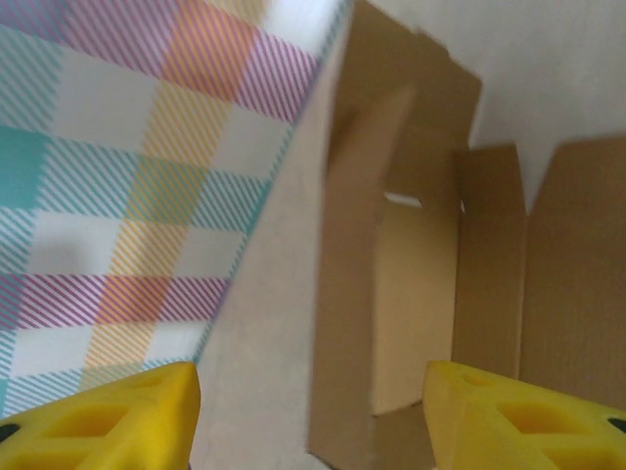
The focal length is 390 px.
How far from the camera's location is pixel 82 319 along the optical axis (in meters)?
0.522

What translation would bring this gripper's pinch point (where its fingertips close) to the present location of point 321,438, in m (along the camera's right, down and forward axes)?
(0.006, 0.069, 0.104)

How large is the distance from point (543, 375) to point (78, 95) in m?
0.466

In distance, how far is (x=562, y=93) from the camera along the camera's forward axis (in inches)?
10.36

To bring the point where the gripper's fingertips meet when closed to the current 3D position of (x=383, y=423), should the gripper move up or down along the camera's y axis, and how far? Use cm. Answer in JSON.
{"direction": "down", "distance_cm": 8.4}

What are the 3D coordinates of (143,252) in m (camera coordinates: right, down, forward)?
(-0.219, 0.021, 0.511)

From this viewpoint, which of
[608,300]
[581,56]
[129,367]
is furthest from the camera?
[129,367]

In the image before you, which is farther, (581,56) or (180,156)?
(180,156)

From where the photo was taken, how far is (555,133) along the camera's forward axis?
0.870ft

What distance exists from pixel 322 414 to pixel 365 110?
16.7cm

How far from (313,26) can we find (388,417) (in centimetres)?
42.4

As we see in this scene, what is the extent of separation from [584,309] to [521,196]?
0.084 m

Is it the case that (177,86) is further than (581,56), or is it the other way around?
(177,86)

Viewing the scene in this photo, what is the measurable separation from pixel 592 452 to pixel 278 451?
476 millimetres

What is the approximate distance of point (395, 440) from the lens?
0.766 ft

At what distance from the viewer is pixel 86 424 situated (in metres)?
0.071

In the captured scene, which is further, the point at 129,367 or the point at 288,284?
the point at 129,367

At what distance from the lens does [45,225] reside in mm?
428

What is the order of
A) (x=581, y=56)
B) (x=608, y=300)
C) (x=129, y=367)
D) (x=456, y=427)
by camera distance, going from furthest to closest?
(x=129, y=367) → (x=581, y=56) → (x=608, y=300) → (x=456, y=427)

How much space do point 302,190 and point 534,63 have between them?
268 mm

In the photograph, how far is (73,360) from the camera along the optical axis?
55.3cm

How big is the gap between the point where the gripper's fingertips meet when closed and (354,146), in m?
0.141

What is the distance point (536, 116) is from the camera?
0.902 ft

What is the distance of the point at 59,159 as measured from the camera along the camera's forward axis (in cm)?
39.8

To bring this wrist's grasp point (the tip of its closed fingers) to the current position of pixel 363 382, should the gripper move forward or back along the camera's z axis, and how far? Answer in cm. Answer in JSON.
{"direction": "forward", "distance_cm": 8.3}

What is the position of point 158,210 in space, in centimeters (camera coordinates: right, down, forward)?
(-18.9, -3.3, 48.9)

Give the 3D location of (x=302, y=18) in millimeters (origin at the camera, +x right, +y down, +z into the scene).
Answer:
(-5, -253, 442)
